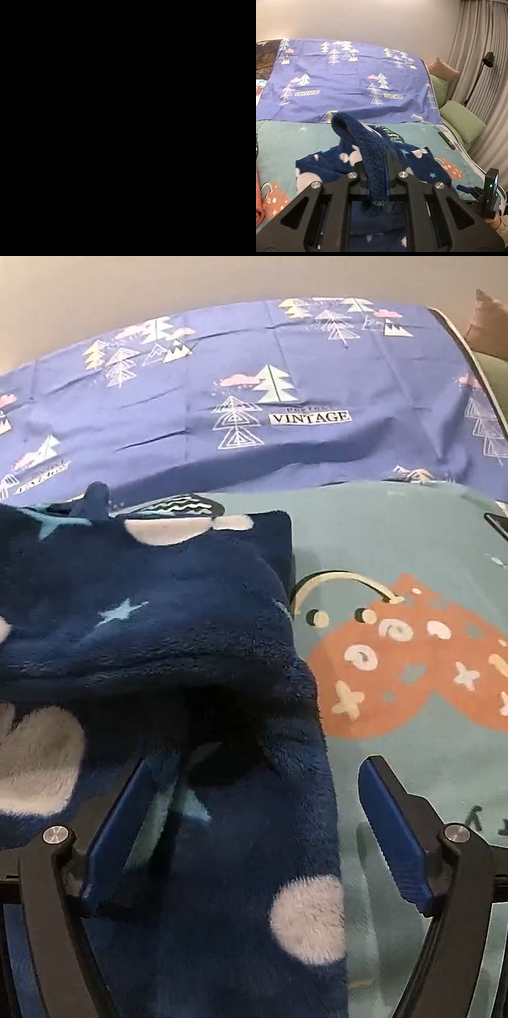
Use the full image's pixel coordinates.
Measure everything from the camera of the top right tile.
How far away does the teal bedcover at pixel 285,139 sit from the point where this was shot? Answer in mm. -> 313 mm
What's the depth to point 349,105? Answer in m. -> 0.633 m
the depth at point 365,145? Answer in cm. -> 11.7 cm
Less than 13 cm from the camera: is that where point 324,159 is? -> No
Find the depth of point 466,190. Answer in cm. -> 25.2 cm
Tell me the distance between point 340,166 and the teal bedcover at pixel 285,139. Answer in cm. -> 24.8 cm
